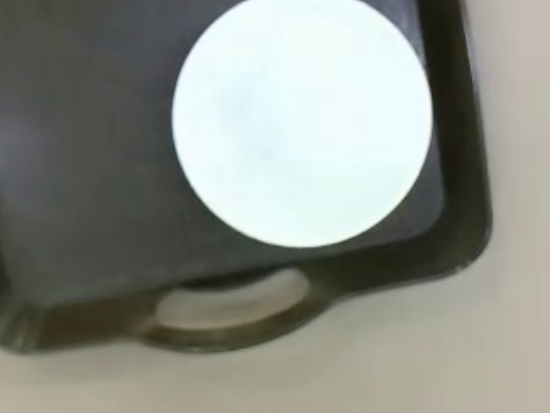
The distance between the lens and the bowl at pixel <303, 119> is 264 millimetres.
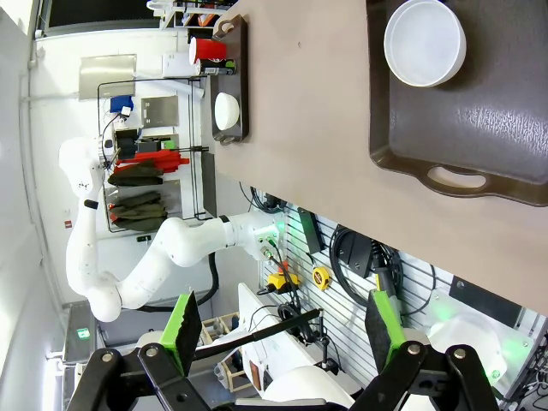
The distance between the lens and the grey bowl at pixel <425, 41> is 332 millimetres.
